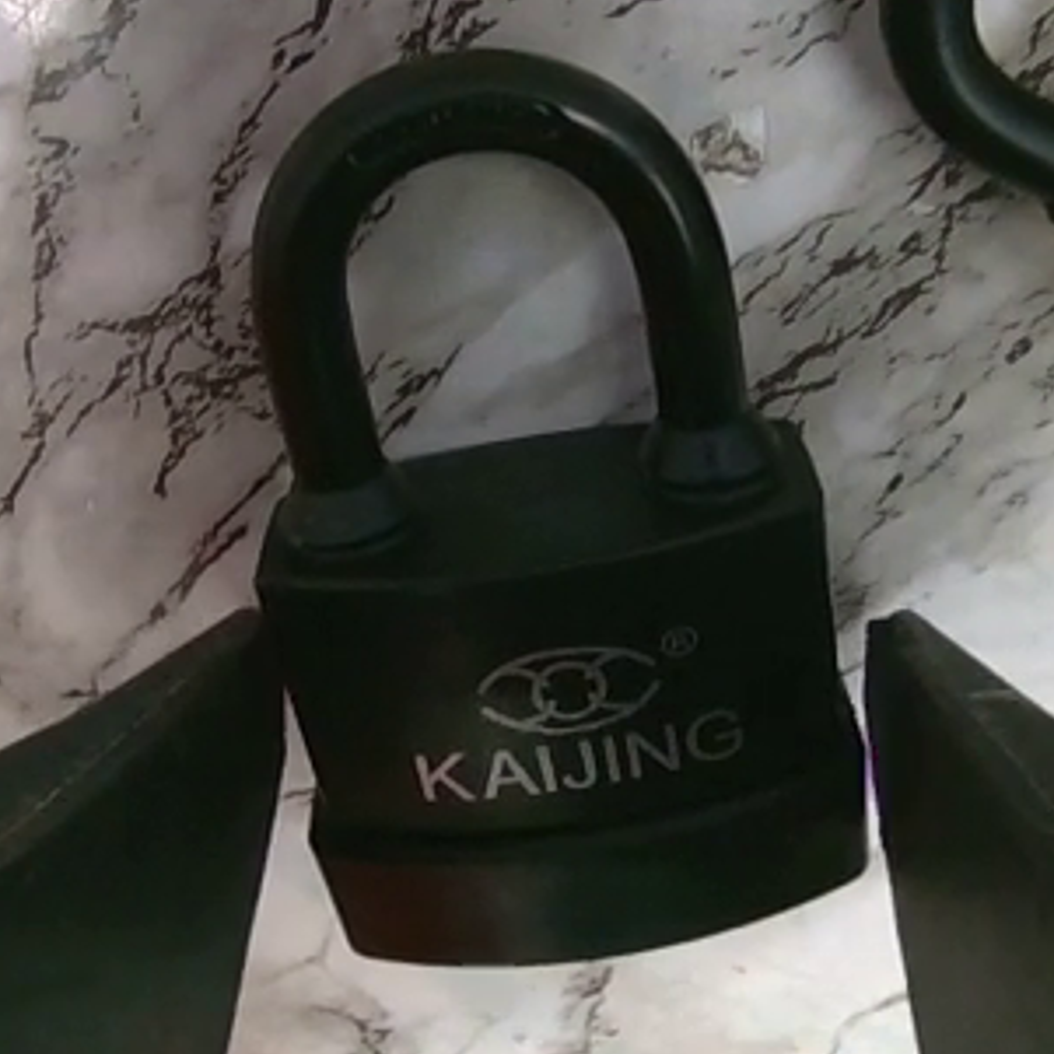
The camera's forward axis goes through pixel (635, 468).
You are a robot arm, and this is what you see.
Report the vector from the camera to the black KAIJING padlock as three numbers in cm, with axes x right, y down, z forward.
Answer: (-0.7, 1.6, 12.3)
